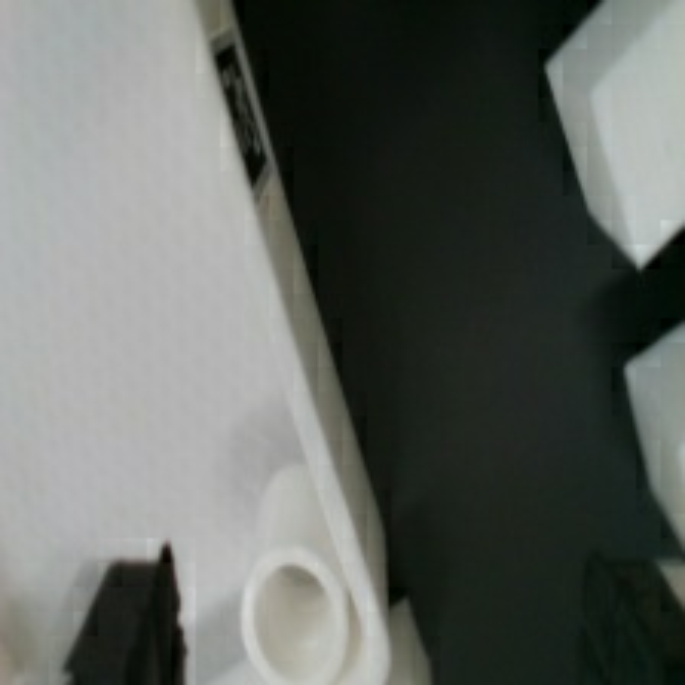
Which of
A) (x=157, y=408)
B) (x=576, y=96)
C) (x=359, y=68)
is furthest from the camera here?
(x=157, y=408)

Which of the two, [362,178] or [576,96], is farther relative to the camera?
[362,178]

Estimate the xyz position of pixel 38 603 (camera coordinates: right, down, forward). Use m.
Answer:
(-0.118, 0.058, 0.185)

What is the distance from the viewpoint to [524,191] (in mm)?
148

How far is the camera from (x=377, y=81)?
5.59 inches

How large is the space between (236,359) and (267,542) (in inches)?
1.39

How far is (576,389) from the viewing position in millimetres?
162

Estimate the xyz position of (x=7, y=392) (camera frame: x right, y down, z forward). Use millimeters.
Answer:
(-116, 11, 165)

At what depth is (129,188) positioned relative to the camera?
5.82 inches

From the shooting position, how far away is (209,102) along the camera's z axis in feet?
0.38

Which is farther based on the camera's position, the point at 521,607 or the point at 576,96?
the point at 521,607

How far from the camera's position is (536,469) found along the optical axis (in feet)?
0.56

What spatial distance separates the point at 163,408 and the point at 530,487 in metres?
0.13

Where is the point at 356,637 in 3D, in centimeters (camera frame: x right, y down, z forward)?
(0.3, 5.4, 15.5)

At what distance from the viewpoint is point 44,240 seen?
152mm

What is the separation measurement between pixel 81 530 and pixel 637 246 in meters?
0.19

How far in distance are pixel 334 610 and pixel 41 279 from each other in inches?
4.35

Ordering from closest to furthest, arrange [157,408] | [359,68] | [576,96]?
[576,96] < [359,68] < [157,408]

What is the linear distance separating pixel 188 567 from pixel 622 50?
0.538 ft

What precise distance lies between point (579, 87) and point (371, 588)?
0.09 m

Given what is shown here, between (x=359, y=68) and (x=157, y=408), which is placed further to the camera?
(x=157, y=408)

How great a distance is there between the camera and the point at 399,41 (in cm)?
13.9

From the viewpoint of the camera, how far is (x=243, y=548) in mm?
177
